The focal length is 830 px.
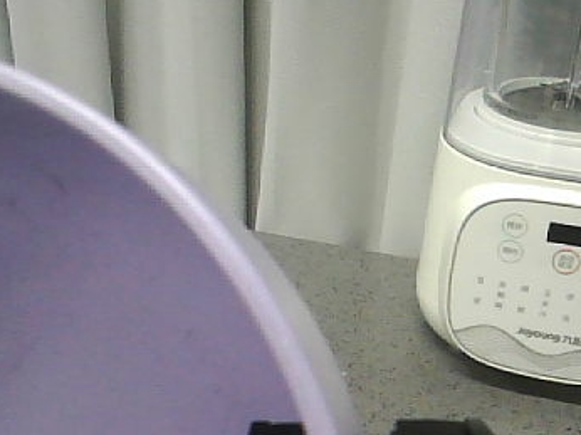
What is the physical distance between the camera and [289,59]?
73.5 cm

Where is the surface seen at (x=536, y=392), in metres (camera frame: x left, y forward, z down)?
(-0.178, 0.584, 0.127)

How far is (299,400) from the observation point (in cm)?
8.7

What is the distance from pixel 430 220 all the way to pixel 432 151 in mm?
133

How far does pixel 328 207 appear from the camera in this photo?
30.96 inches

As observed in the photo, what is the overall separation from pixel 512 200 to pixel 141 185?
0.435 m

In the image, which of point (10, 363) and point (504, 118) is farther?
point (504, 118)

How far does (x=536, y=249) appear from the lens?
0.533 m

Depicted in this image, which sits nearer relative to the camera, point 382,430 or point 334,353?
point 382,430

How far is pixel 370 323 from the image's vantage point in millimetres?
668

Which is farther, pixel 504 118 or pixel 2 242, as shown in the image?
pixel 504 118

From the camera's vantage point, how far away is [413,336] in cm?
64.9

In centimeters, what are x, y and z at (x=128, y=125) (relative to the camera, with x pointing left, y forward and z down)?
(15.7, 83.7, -9.0)

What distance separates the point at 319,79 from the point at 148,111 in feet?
0.609

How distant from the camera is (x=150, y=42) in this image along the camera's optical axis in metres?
0.801

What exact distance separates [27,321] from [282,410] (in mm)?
52

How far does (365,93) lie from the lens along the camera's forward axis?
2.436 feet
